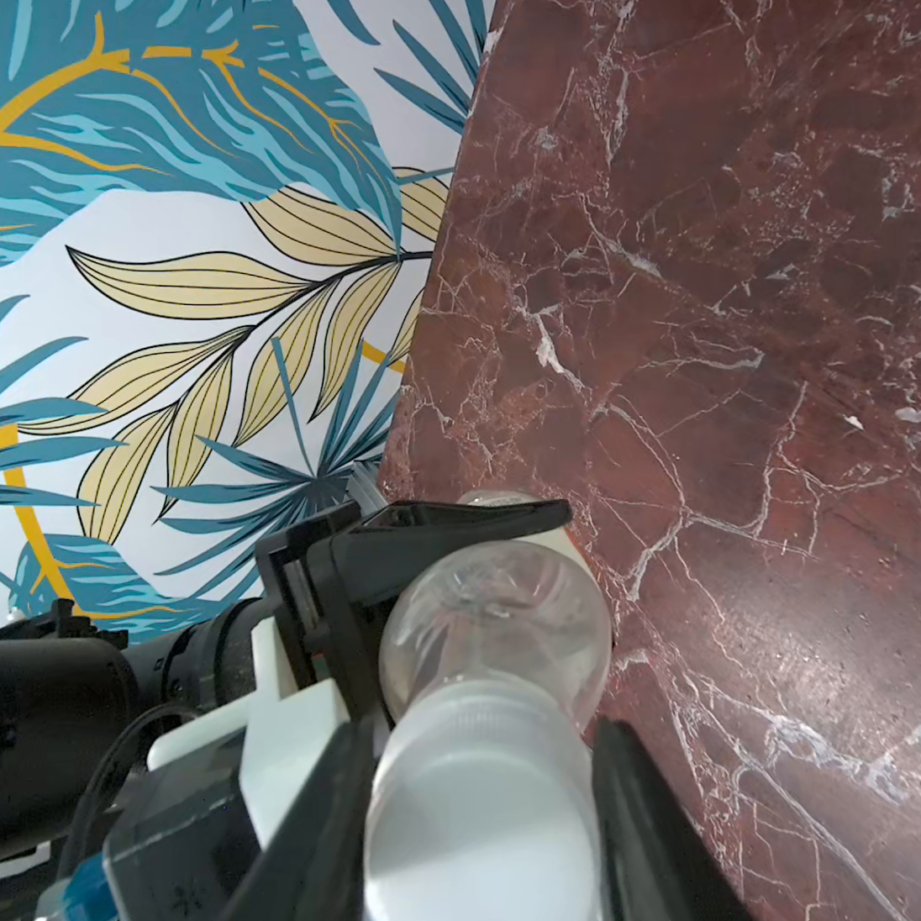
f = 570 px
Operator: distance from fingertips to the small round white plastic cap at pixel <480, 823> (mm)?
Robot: About 13 millimetres
